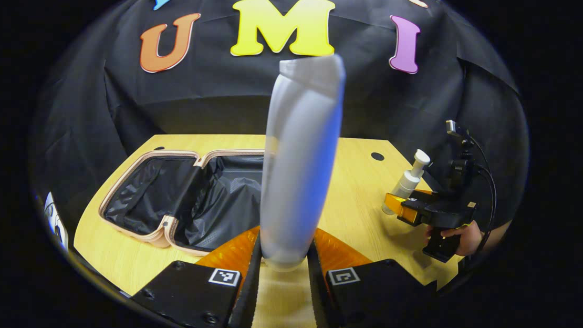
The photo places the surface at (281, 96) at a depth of 2.7 inches.
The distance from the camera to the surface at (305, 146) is 2.7 inches.
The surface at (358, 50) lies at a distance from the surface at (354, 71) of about 3.5 inches.
